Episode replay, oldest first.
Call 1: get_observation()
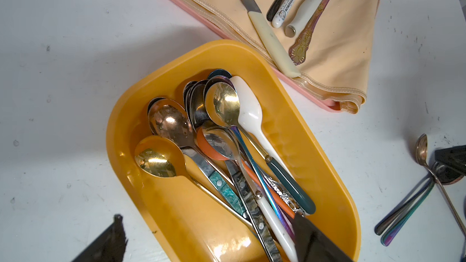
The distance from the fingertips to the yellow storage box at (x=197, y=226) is thirteen centimetres.
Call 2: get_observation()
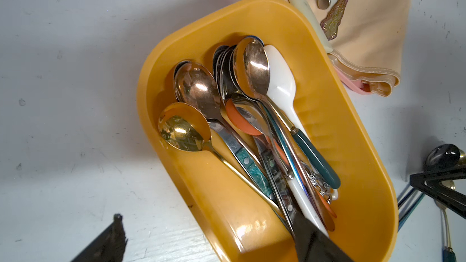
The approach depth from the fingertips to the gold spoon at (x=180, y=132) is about seven centimetres.
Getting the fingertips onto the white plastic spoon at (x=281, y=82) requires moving eight centimetres right, three centimetres up and thirteen centimetres forward.
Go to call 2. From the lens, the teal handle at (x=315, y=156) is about twenty-one centimetres away.
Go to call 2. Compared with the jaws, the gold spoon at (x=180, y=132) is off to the left.
